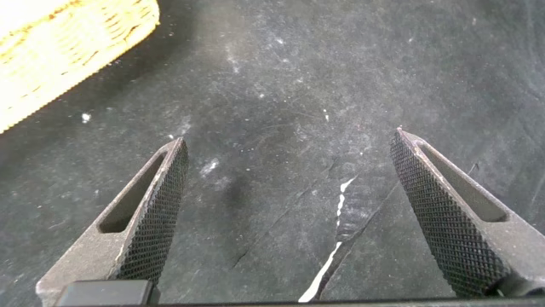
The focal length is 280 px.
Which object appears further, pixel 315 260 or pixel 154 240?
pixel 315 260

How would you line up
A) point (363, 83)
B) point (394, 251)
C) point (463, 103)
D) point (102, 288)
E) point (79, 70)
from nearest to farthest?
point (102, 288), point (79, 70), point (394, 251), point (363, 83), point (463, 103)

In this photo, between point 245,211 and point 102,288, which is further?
point 245,211

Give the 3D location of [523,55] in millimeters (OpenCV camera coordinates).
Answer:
(290, -109, 308)

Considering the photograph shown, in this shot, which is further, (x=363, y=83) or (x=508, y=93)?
(x=508, y=93)

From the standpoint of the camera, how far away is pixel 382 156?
23.3cm

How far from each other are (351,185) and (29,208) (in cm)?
21.7

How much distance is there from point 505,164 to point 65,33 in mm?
371

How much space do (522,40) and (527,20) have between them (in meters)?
0.035

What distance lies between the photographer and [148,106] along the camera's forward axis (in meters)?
0.196

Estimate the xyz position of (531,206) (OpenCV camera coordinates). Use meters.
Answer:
(0.252, 0.052, 0.260)

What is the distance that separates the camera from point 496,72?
0.292m

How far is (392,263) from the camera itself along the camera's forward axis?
212 millimetres

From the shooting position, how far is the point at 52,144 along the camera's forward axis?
176 mm

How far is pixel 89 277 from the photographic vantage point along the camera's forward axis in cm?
6.5

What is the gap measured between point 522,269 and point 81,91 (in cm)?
23.6

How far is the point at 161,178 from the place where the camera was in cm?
9.6

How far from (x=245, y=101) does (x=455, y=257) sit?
168 millimetres

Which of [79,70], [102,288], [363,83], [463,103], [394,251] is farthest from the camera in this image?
[463,103]

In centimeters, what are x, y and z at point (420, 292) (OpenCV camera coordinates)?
(11.9, 10.8, 21.2)

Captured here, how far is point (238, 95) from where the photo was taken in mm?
215

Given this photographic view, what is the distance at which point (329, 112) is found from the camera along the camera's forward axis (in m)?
0.231

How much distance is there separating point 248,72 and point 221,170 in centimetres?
8.4
